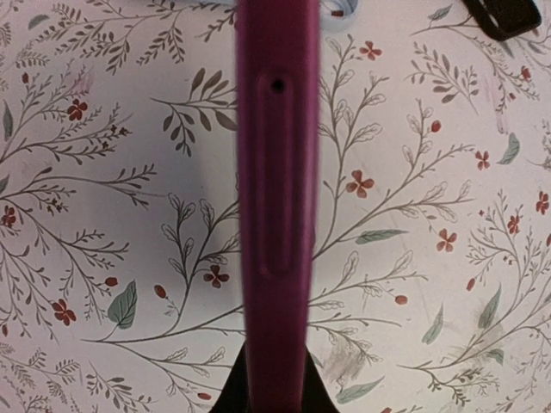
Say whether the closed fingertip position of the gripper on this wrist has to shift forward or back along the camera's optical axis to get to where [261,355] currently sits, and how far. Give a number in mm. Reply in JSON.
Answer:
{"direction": "back", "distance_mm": 37}

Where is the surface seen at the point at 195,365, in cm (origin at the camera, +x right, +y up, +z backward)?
(-4.4, -9.3, -14.7)

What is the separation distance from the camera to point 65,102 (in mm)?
142

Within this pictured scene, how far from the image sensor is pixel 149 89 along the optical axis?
142 mm

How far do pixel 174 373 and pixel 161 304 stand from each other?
4.6 centimetres

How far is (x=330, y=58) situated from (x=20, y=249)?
228 millimetres

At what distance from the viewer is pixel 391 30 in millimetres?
142

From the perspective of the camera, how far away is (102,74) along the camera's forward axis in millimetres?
142

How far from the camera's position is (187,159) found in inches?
5.65

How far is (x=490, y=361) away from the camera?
0.148 meters

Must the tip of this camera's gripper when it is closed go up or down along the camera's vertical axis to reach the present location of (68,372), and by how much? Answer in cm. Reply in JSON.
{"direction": "down", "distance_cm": 6.8}

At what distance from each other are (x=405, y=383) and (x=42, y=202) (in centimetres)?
25.3

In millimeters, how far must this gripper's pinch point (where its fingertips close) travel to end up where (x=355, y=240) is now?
74

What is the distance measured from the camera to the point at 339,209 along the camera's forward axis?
145mm

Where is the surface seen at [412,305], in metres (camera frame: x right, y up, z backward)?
(0.079, -0.059, -0.147)

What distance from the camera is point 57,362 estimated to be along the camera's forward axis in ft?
0.482

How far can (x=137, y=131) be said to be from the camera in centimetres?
14.3

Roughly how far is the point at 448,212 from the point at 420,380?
4.30 inches

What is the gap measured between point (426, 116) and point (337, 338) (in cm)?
13.2

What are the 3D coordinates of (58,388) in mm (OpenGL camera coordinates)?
(-161, -139, -148)

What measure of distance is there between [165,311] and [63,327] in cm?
8.1

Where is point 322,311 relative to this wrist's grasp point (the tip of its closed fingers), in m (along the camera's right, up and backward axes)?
(0.026, -0.006, -0.053)
